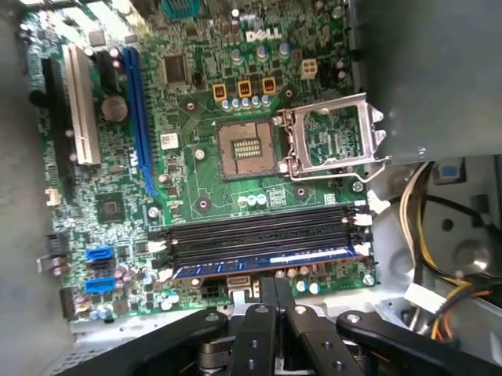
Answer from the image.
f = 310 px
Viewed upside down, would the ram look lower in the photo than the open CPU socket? no
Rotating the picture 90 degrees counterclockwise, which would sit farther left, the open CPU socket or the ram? the open CPU socket
